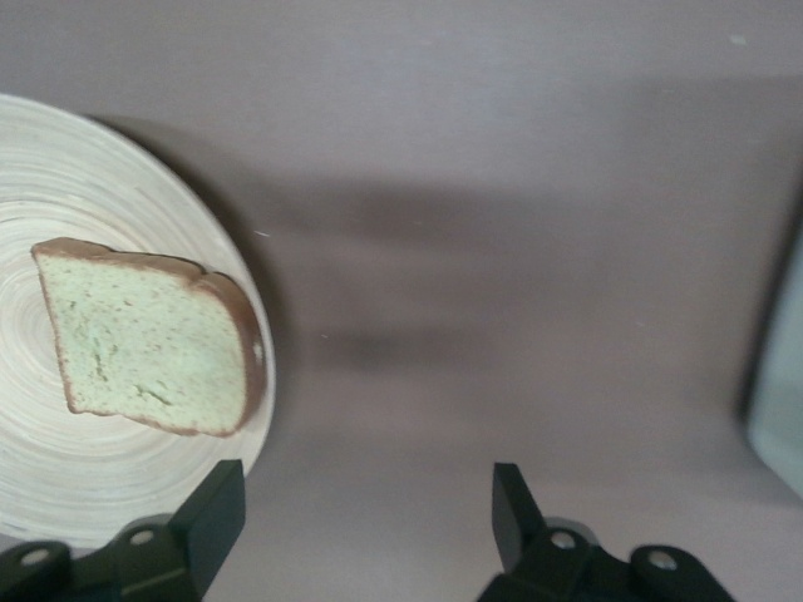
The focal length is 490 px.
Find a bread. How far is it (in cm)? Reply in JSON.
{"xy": [159, 350], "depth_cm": 29.6}
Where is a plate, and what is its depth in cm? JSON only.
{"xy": [82, 475], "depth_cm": 35.2}
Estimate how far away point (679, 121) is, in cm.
27.5
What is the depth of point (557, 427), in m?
0.341
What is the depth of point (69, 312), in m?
0.296
